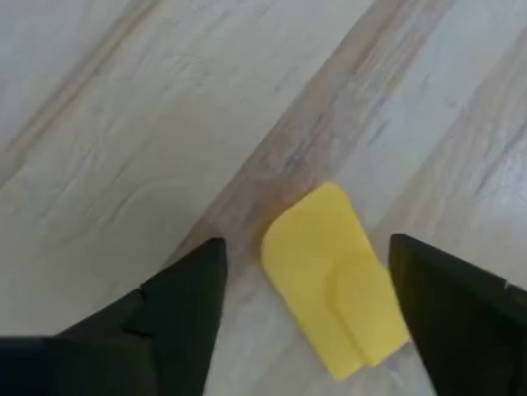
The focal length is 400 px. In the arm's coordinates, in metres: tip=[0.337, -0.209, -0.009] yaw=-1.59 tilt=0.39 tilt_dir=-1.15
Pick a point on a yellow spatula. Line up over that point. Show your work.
Yellow spatula: pixel (334, 285)
Going straight down, the gripper lands at: (302, 249)
Error right in the picture: about 0.005 m
Error up in the picture: about -0.009 m
Picture right, in the arm's axes = (cos(yaw), sin(yaw)) = (cos(-1.59), sin(-1.59)) = (-0.019, -1.000)
Picture up, in the arm's axes = (-sin(yaw), cos(yaw)) = (1.000, -0.019)
Move = error right * picture right + error up * picture up = 0.005 * (-0.019, -1.000) + (-0.009) * (1.000, -0.019) = (-0.009, -0.005) m
New position = tip + move = (0.337, -0.209) + (-0.009, -0.005) = (0.328, -0.214) m
Distance to move = sqrt((-0.009)^2 + (-0.005)^2) = 0.010 m
Already lined up (within 0.02 m)? 0.010 < 0.02, so yes
